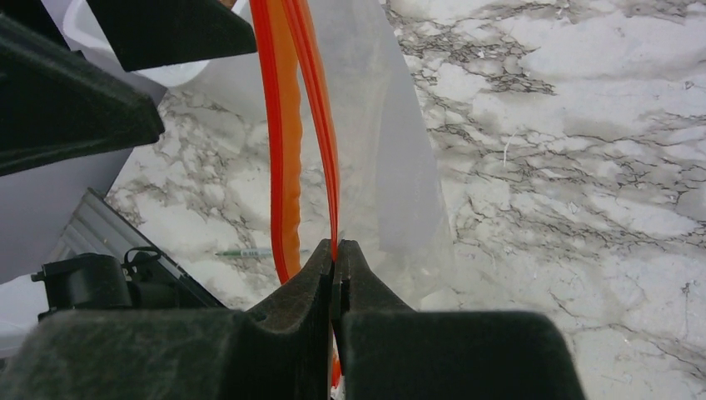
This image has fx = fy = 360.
1. What distance separates the spot at (42,294) from the camera, in cm? Return JSON.
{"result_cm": 33.9}
2. The spot at (678,242) vs the spot at (644,41): is the first one farther from the camera? Return JSON.
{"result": false}
3. I want the one farther from the camera, the spot at (346,277) or the spot at (628,56). Return JSON.
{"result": "spot at (628,56)"}
4. How far off is the spot at (97,250) from whoever took this picture, in cm? Return JSON.
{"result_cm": 56.2}
5. If I'm looking through this camera, how far away is the spot at (426,122), in cm? Return JSON.
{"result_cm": 40.1}
